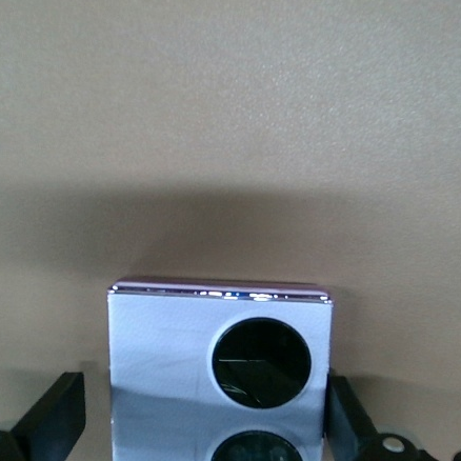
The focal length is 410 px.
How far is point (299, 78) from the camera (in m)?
0.129
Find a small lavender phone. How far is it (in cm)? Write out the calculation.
Position in the image: (176, 352)
Edge pixels: (109, 378), (328, 378)
Size in pixels = 328 − 109 = 219 px
Real size ≈ 7.2 cm
Distance = focal length × real size / size in pixels = 410 × 7.2 / 219 = 13.5 cm
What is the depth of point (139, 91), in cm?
13.2
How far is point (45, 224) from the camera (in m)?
0.142
